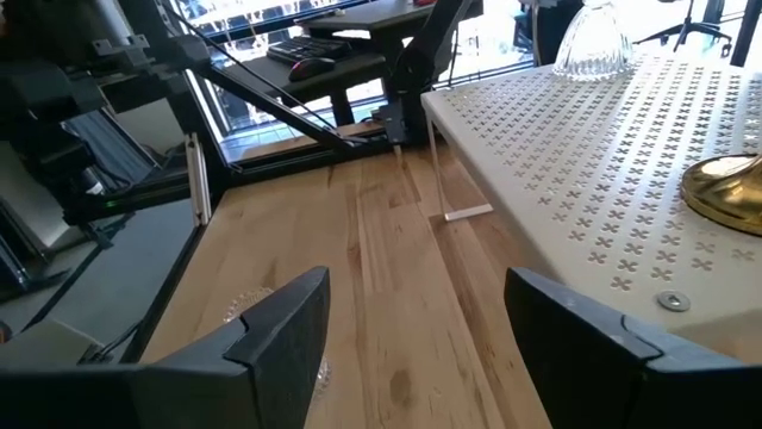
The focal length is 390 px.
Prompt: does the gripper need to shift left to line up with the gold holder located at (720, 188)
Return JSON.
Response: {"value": false}

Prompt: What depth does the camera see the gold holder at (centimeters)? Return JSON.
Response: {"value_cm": 17}

